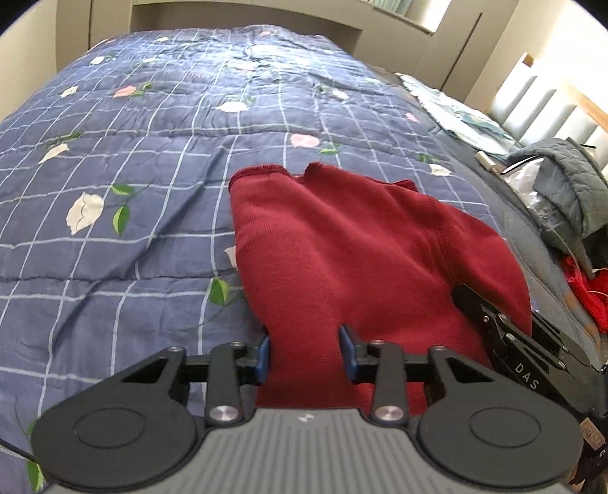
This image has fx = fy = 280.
How much farther than the point at column 271, row 270 is the point at column 291, row 39 from the camera? Report lengths in centimeters. Leave out the unit.
61
How far is the point at column 195, row 279 from where the picture was taken? Report lengths in centimeters. Leave out the unit.
21
Given the point at column 215, row 62 and the point at column 201, row 275, return the one farther from the camera.
point at column 215, row 62
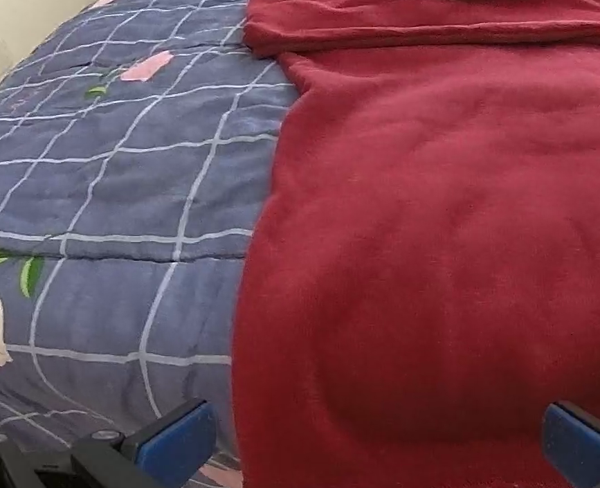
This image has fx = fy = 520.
How far is the point at column 431, row 220 from where the picture was taken? Report lengths in centimeters. Leave out the unit.
21
Given the point at column 405, row 400 and the point at column 181, row 293, return the one farther from the camera.
point at column 181, row 293
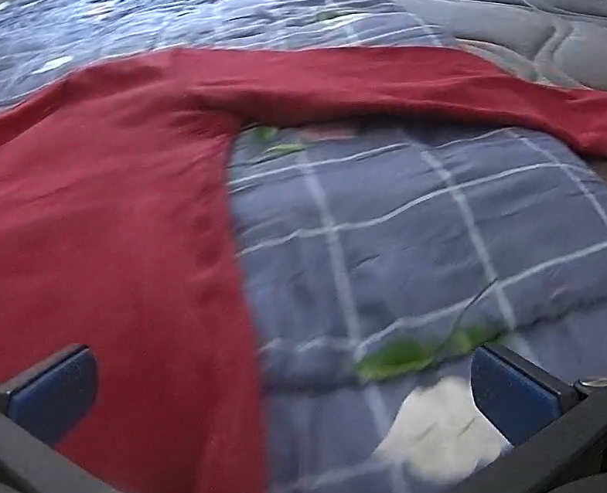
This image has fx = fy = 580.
How far is the point at column 460, row 347 from where the picture was taken? Report lengths in centimeters. Leave out the unit.
23
Given the point at column 495, row 359 and the point at column 19, row 100, return the one farther from the camera.
point at column 19, row 100
